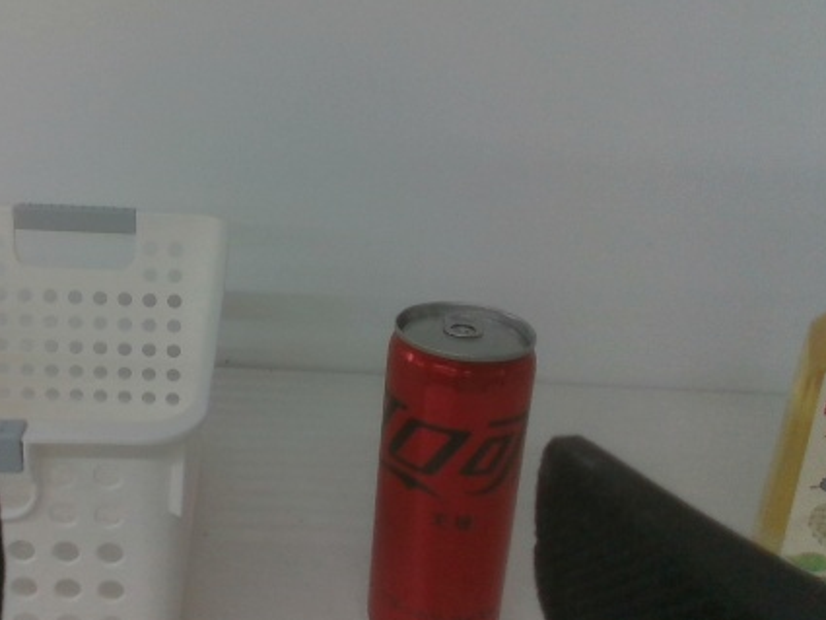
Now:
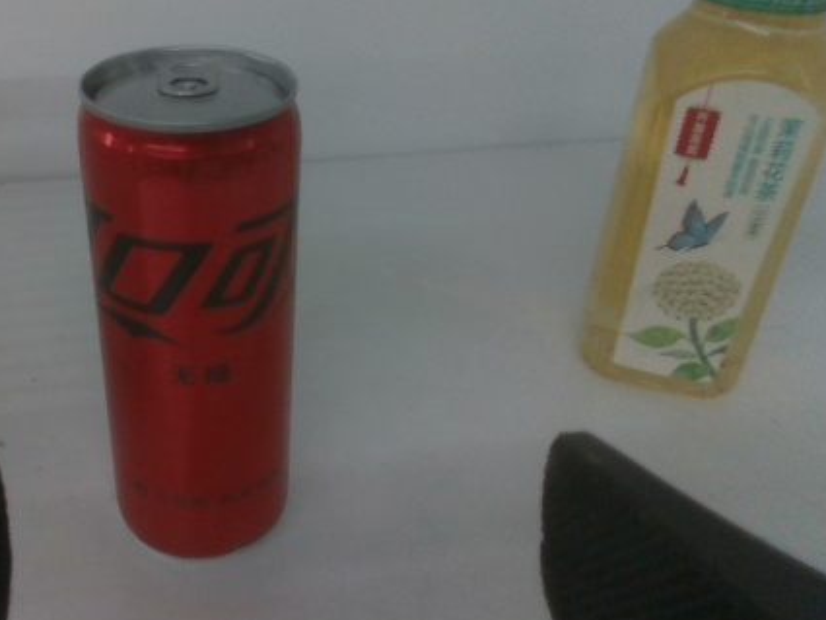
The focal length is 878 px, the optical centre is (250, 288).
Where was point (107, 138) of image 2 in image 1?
[409, 357]
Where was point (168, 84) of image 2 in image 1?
[450, 327]
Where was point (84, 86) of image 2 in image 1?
[397, 321]
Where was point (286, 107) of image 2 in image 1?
[527, 353]
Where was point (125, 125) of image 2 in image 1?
[421, 350]
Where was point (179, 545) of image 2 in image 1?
out of view
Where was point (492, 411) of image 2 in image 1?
hidden
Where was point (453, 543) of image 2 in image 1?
out of view
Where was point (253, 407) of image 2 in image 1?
[482, 552]
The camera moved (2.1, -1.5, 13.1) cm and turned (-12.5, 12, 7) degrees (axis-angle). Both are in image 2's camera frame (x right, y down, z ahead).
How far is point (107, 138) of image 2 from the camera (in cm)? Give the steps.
Match in image 1: (409, 357)
Lens distortion: small
Corrected for the turn = (409, 357) rotated by (12.5, -12, -7) degrees = (219, 156)
Shift in x = 219 - 107 = 112 px
Pixels from centre = 219 - 250 = -31 px
Depth = (focal length · move right - pixels from centre · move ahead) / shift = (878 · 2.1 - (-31) · 13.1) / 112 = (1843.8 - (-406.1)) / 112 = 2249.9 / 112 = 20.1 cm
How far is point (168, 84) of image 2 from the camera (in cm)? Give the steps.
Match in image 1: (450, 327)
Lens distortion: small
Corrected for the turn = (450, 327) rotated by (12.5, -12, -7) degrees = (256, 122)
Shift in x = 256 - 168 = 88 px
Pixels from centre = 256 - 250 = 6 px
Depth = (focal length · move right - pixels from centre · move ahead) / shift = (878 · 2.1 - 6 · 13.1) / 88 = (1843.8 - 78.6) / 88 = 1765.2 / 88 = 20.1 cm
